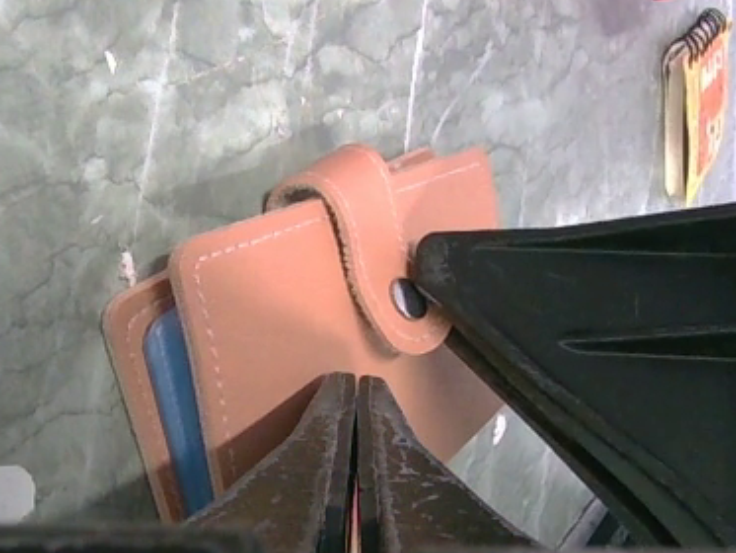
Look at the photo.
> i need the depth for the card holder at (294, 285)
Answer in a sentence.
Seen from the camera, the card holder at (294, 285) lies at a depth of 13.9 cm.
> i need the depth for the spot at (480, 204)
Answer in a sentence.
Seen from the camera, the spot at (480, 204) lies at a depth of 18.6 cm.
> i need the depth for the blue card at (172, 392)
Answer in a sentence.
Seen from the camera, the blue card at (172, 392) lies at a depth of 12.5 cm.
> i need the depth for the green marbled desk at (28, 60)
Answer in a sentence.
Seen from the camera, the green marbled desk at (28, 60) lies at a depth of 10.9 cm.
